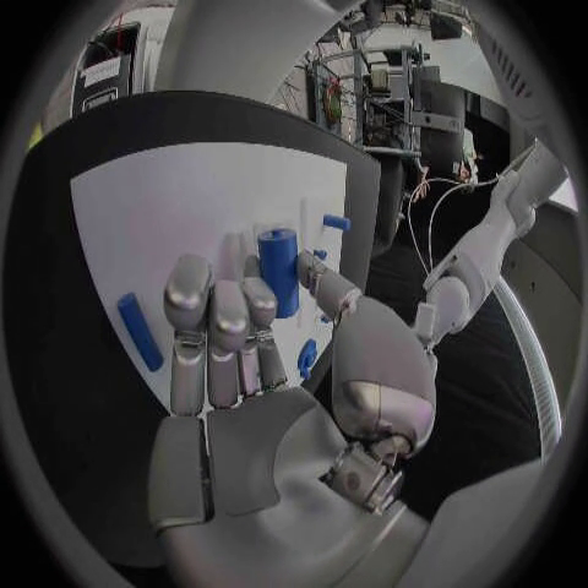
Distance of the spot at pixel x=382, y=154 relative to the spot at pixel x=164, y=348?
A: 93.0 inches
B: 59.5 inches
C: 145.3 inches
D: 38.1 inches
B
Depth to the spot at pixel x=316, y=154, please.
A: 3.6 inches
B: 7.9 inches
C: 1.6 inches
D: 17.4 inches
B
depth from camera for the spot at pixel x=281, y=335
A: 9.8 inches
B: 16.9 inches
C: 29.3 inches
A
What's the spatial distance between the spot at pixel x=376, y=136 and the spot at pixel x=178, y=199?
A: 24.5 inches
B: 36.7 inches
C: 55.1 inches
C
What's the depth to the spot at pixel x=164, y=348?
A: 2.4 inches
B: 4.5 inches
B
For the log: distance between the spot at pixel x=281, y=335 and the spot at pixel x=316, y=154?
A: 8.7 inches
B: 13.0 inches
A
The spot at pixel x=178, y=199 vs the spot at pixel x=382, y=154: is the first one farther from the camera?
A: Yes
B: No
B
